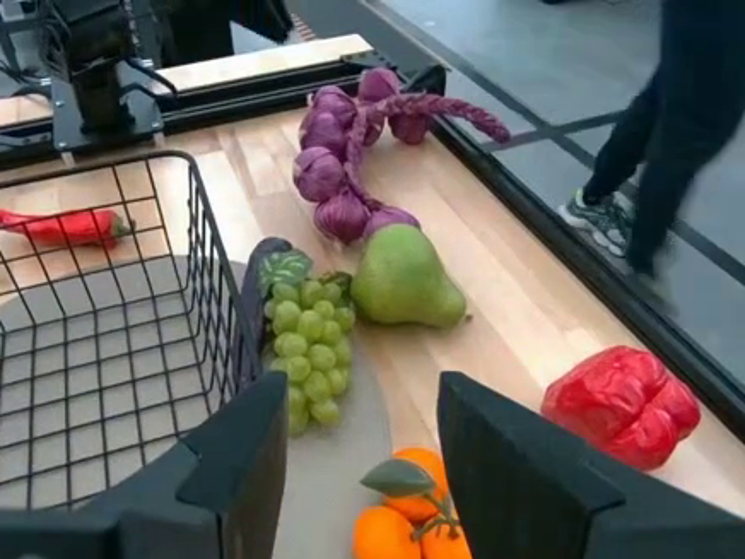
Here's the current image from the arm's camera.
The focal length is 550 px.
To reach the pear located at (404, 289), the hand has to go right.
Only counting the approach direction, the green fruit located at (323, 409) is forward of the fingertip plane by 23 cm.
From the lens, the pear located at (404, 289) is about 42 cm away.
